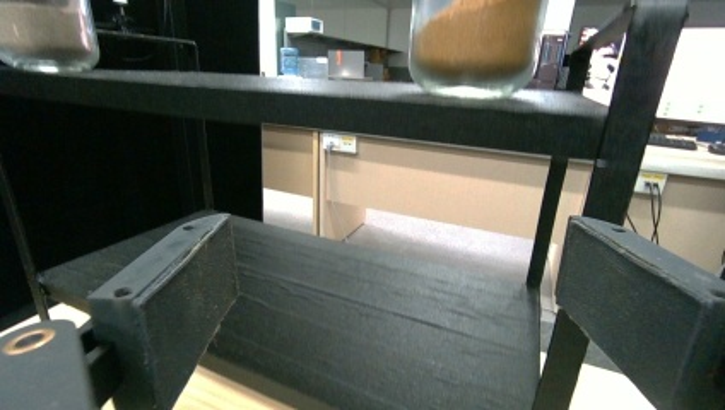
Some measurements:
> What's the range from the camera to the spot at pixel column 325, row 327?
About 226 mm
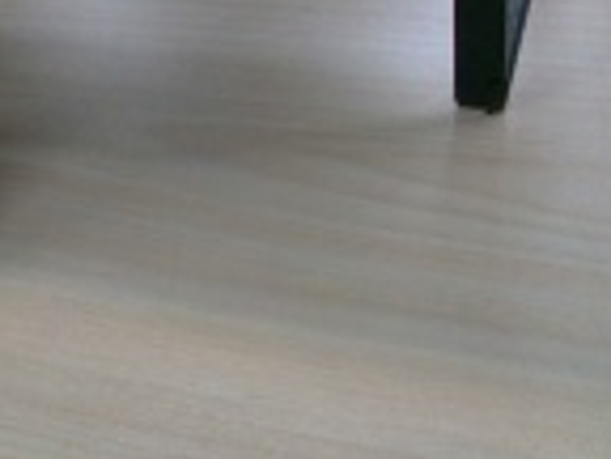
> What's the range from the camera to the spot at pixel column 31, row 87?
About 334 mm
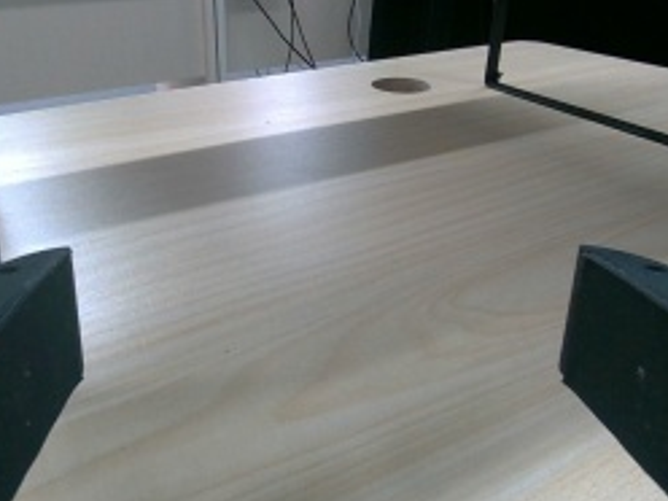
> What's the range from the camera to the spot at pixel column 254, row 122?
About 307 mm
